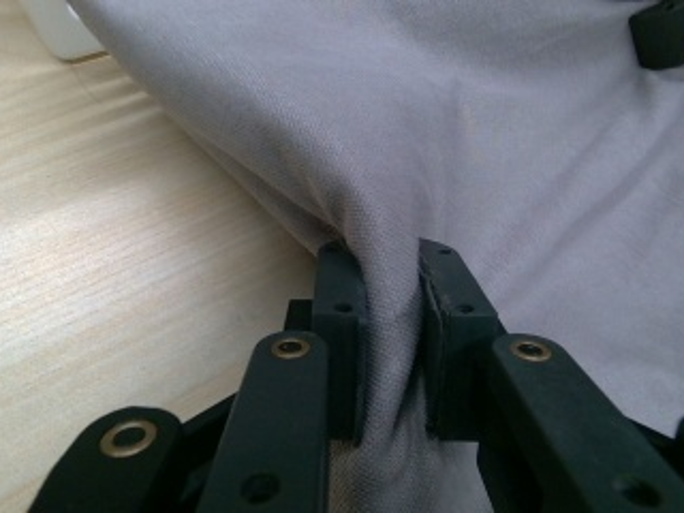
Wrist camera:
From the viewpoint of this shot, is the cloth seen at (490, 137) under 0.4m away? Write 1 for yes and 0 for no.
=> 1
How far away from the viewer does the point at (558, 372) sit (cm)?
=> Approximately 6.6cm.
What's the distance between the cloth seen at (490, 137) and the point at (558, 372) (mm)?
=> Approximately 123mm.
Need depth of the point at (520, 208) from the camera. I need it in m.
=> Approximately 0.166m.
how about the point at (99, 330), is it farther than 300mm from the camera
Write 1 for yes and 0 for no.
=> 0
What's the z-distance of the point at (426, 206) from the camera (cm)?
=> Approximately 12.9cm.
